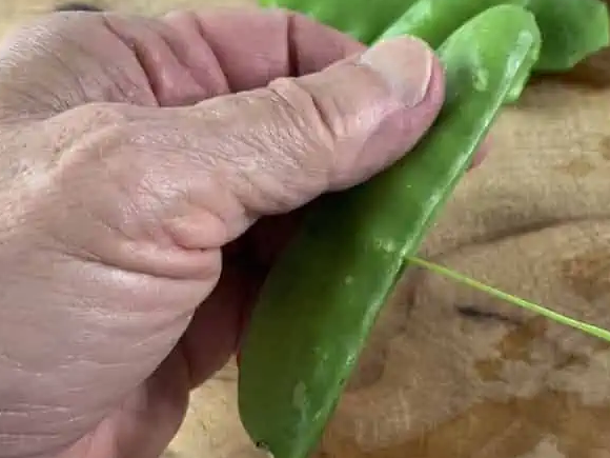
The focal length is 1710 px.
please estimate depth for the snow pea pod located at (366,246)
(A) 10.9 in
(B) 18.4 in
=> (A) 10.9 in
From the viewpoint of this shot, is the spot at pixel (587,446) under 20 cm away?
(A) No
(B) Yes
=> (A) No
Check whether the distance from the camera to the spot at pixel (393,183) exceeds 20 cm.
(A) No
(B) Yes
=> (B) Yes
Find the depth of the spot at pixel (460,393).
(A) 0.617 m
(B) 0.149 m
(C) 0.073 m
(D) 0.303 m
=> (D) 0.303 m
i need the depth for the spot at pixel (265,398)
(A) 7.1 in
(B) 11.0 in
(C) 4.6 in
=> (B) 11.0 in
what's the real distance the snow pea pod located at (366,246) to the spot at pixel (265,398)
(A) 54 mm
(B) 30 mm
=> (B) 30 mm
